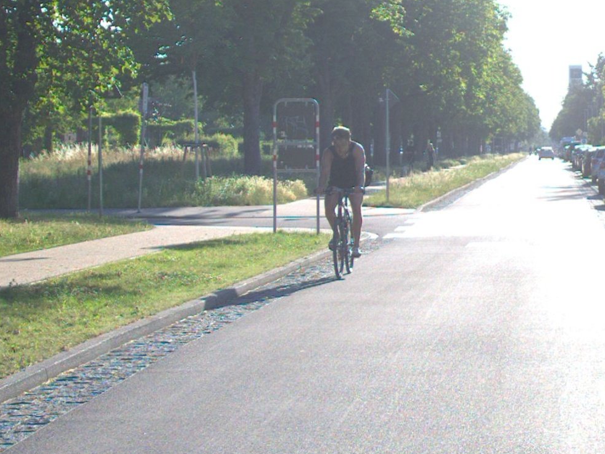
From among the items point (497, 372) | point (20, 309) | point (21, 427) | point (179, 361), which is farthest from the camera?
point (20, 309)

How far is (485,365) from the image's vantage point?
13825 mm

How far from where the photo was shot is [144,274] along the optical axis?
74.2ft

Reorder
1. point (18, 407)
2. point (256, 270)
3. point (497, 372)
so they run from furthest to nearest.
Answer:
point (256, 270) → point (497, 372) → point (18, 407)

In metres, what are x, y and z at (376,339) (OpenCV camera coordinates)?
(0.55, 0.83, 15.61)

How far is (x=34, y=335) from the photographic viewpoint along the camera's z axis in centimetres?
1570

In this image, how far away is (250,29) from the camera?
65625 millimetres

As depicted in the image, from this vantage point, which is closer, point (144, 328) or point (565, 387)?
point (565, 387)

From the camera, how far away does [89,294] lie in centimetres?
1958

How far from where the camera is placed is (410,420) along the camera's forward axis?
11137 mm

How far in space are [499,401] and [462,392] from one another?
17.6 inches

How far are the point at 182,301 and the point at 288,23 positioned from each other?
46.0 metres

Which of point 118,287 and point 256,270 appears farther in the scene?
point 256,270

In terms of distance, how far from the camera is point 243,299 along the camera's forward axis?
2077cm

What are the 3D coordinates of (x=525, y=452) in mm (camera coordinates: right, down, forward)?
(1062, 1066, 10051)

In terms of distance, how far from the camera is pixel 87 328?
16550 millimetres

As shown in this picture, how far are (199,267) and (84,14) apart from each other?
14647 millimetres

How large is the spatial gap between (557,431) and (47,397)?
3.41 metres

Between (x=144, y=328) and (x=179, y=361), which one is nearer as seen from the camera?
(x=179, y=361)

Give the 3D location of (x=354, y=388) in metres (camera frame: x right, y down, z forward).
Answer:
(0.31, 0.96, 12.66)

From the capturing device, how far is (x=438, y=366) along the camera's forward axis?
44.8ft

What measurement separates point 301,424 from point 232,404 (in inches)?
41.5

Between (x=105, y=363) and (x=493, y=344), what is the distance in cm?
276
